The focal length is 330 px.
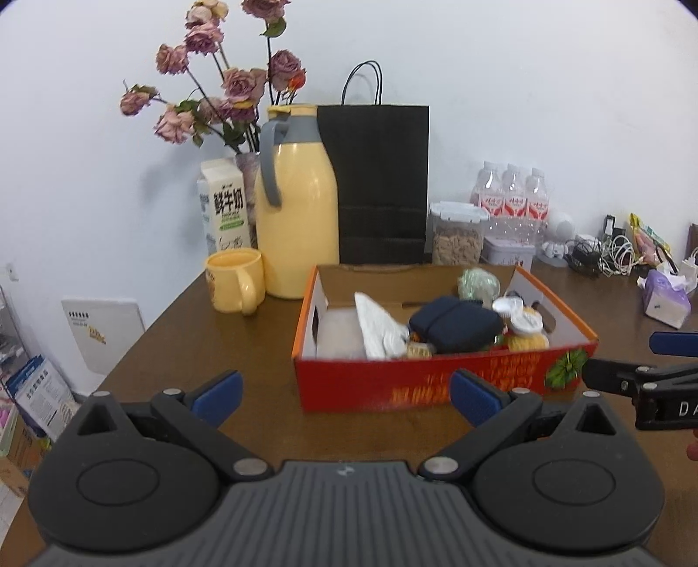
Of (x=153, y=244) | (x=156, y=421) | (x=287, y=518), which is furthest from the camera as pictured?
(x=153, y=244)

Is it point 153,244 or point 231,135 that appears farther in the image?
point 153,244

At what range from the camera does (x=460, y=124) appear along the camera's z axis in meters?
0.623

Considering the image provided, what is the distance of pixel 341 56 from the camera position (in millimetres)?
572

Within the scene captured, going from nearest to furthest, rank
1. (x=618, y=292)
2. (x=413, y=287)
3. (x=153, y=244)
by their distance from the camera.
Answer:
(x=413, y=287) < (x=618, y=292) < (x=153, y=244)

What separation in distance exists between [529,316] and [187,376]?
0.413 m

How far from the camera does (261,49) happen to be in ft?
1.846

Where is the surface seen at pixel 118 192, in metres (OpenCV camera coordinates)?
(-0.632, -0.276, 0.713)

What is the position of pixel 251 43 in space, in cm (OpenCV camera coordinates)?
(-21.5, -56.1, 55.6)

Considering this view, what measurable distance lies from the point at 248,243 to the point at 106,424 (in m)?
0.567

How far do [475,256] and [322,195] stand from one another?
0.328 meters

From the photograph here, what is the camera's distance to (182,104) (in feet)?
1.600

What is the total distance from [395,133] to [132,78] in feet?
2.311

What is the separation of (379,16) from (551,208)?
0.608m

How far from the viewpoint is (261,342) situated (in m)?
0.422

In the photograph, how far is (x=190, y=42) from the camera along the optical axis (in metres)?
0.345

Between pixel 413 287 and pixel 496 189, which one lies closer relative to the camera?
pixel 413 287

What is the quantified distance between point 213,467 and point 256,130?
597mm

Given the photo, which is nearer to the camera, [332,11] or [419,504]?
[419,504]

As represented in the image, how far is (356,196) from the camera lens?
23.83 inches

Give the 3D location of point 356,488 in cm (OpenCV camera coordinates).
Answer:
(0.2, 3.6, 5.2)

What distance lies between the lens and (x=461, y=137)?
637 mm

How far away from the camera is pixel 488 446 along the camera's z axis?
0.211 ft
